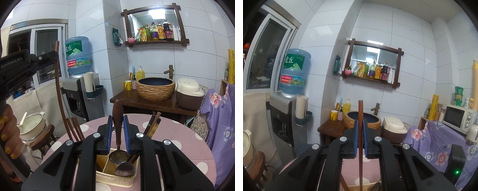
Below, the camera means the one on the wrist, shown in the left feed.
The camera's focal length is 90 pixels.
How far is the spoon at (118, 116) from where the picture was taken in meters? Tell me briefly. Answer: The spoon at (118, 116) sits 0.118 m from the camera.
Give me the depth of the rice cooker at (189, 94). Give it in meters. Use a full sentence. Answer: The picture puts the rice cooker at (189, 94) at a depth of 0.450 m.
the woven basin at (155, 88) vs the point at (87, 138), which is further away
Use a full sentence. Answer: Looking at the woven basin at (155, 88) and the point at (87, 138), the one further back is the woven basin at (155, 88).
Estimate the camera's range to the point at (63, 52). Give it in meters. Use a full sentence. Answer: The distance between the camera and the point at (63, 52) comes out to 0.867 m.
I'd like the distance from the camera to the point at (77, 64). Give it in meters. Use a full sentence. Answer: The distance from the camera to the point at (77, 64) is 0.754 m.
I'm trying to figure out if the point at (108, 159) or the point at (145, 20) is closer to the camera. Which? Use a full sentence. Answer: From the camera's viewpoint, the closer of the point at (108, 159) and the point at (145, 20) is the point at (108, 159).
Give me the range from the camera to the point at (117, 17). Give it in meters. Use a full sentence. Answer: In camera coordinates, the point at (117, 17) has a depth of 0.817 m.
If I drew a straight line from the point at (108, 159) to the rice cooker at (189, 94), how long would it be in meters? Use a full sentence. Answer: As the crow flies, the point at (108, 159) to the rice cooker at (189, 94) is 0.584 m.
